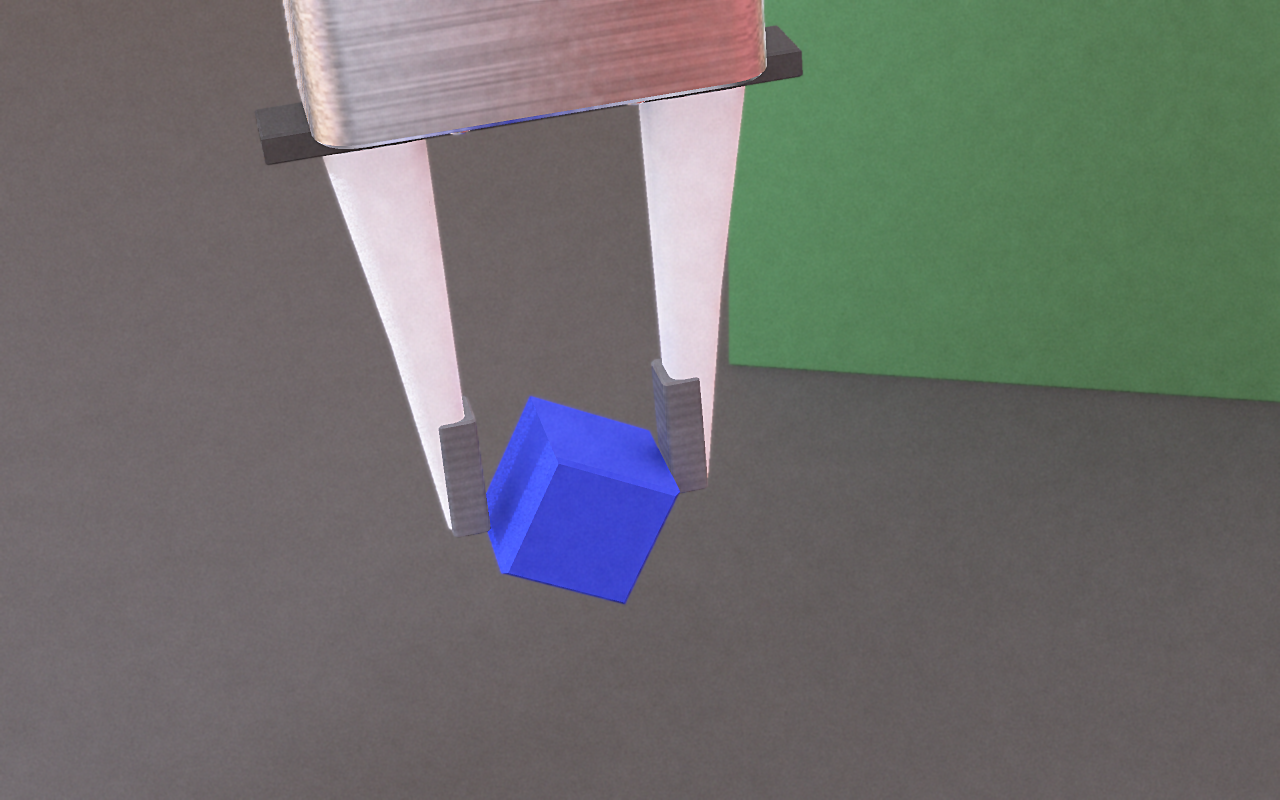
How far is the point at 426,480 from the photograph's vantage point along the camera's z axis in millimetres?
2006

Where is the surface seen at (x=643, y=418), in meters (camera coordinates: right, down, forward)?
(0.003, 0.018, 2.080)

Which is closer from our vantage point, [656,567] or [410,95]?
[410,95]

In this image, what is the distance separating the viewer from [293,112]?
0.408 m

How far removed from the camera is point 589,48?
1.276 ft

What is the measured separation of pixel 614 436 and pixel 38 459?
169.5 centimetres

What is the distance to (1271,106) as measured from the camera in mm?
1894

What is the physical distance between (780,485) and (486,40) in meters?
1.614

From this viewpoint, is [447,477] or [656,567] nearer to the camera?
[447,477]

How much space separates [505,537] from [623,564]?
0.026m

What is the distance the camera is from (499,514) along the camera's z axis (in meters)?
0.459

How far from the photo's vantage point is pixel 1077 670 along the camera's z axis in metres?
1.759

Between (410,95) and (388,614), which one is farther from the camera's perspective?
(388,614)

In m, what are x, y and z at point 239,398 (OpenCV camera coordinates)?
(-0.406, -0.002, 2.130)

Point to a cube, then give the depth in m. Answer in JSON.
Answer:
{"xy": [578, 501], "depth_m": 0.443}

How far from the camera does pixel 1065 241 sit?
78.96 inches

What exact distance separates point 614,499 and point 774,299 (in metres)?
1.661

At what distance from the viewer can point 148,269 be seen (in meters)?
2.347
